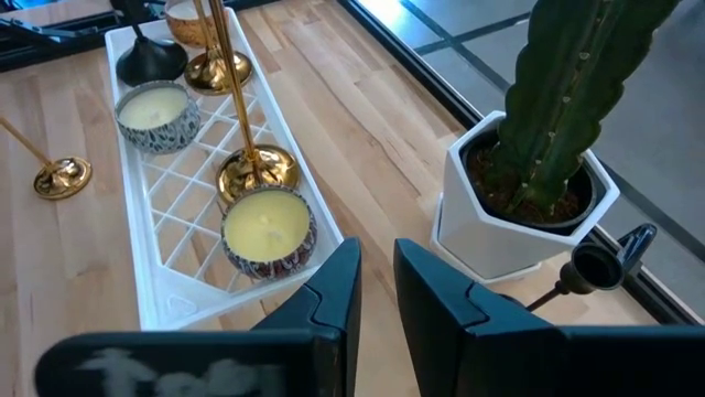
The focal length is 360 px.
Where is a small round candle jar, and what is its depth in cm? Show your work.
Pixel: (268, 227)
Edges: (221, 232), (316, 232)
Size in the image = 316 - 221 = 95 px
Real size ≈ 6.1 cm
Depth = focal length * real size / size in the image = 360 * 6.1 / 95 = 23.1 cm
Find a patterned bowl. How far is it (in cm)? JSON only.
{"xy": [167, 137], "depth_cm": 28.2}
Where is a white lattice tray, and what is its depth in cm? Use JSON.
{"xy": [192, 287], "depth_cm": 24.7}
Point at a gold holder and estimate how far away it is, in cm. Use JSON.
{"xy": [62, 178], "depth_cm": 45.1}
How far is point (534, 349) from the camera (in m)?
0.043
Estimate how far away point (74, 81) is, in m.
0.568
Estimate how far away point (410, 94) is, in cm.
57.2
